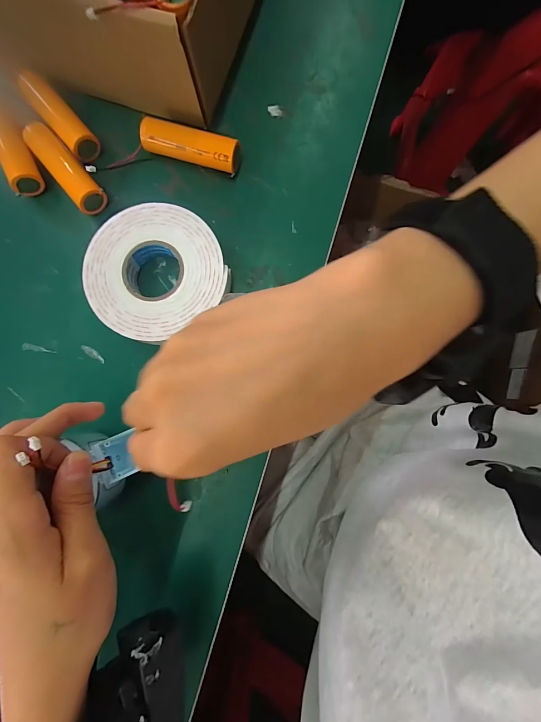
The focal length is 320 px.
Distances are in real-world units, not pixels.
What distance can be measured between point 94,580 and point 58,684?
1.63 inches

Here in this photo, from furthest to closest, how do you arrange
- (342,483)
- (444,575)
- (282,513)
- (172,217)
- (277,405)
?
(282,513) > (342,483) > (172,217) > (444,575) > (277,405)

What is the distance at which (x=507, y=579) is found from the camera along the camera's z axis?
0.136 m

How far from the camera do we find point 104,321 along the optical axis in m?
0.221

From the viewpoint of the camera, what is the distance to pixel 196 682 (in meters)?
0.216

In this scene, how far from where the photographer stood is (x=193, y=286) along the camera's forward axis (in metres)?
0.222

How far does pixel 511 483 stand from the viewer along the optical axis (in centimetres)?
14.8

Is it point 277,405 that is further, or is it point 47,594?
point 47,594

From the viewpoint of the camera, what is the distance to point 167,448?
3.78 inches

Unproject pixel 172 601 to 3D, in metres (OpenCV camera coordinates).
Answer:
(-0.068, 0.167, 0.222)

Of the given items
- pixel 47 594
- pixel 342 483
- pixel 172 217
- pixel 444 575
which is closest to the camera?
pixel 47 594

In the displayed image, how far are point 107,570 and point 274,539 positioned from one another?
257 millimetres

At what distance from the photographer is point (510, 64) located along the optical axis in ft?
1.717

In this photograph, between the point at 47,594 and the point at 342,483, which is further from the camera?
the point at 342,483

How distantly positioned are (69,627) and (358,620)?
140 millimetres

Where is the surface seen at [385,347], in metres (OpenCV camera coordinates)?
(0.037, -0.004, 0.104)

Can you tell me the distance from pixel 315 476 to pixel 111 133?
14.90 inches

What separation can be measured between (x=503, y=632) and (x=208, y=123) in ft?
1.154

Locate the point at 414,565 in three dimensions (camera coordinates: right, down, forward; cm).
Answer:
(7.6, 10.8, 16.9)

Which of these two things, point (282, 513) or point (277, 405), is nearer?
point (277, 405)

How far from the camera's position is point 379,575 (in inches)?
6.99

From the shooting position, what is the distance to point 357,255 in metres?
0.112

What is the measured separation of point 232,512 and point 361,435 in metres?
0.176
